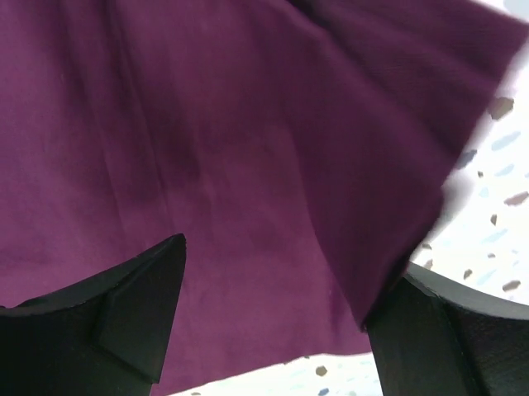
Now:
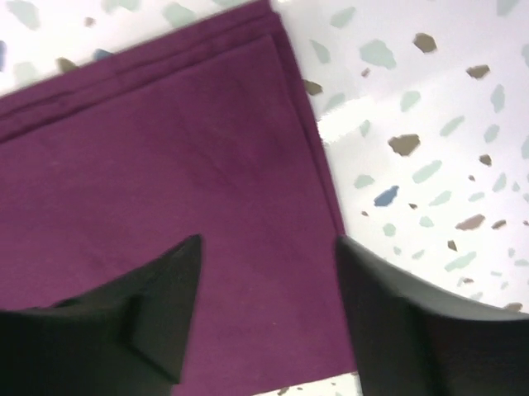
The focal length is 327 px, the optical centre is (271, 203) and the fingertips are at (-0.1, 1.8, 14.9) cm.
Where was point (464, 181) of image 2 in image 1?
[526, 157]
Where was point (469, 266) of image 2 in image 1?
[498, 241]
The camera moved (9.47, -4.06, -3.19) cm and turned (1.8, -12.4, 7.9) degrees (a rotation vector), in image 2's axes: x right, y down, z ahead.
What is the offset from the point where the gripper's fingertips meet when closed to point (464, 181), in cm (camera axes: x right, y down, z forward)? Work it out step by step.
Same point in image 1: (526, 157)
Lens distortion: small
Corrected for the turn = (526, 157) rotated by (-1.8, 12.4, -7.9) degrees = (652, 110)
Disparity in x = 652 - 464 = 188 px
Pixels from centre = 652 - 271 = 381 px
Depth = (focal length × move right - pixels from centre × move ahead) / disparity = (327 × 9.47 - 381 × (-3.19)) / 188 = (3096.69 - (-1215.39)) / 188 = 4312.08 / 188 = 22.9 cm
Right of the camera ≈ 13.7 cm
Down from the camera ≈ -1.6 cm
Offset = (right, down, depth) - fingertips = (13.7, -1.6, 22.9) - (-0.1, 1.8, 14.9) = (13.8, -3.4, 8.0) cm
Between the fingers? no
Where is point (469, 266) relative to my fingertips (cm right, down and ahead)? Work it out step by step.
Same point in image 1: (498, 241)
Lens distortion: small
Corrected for the turn = (498, 241) rotated by (-1.8, 12.4, -7.9) degrees = (629, 217)
Disparity in x = 629 - 469 = 160 px
Pixels from centre = 629 - 271 = 358 px
Depth = (focal length × move right - pixels from centre × move ahead) / disparity = (327 × 9.47 - 358 × (-3.19)) / 160 = (3096.69 - (-1142.02)) / 160 = 4238.71 / 160 = 26.5 cm
Right of the camera ≈ 16.3 cm
Down from the camera ≈ 5.2 cm
Offset = (right, down, depth) - fingertips = (16.3, 5.2, 26.5) - (-0.1, 1.8, 14.9) = (16.4, 3.4, 11.6) cm
Between the fingers? no
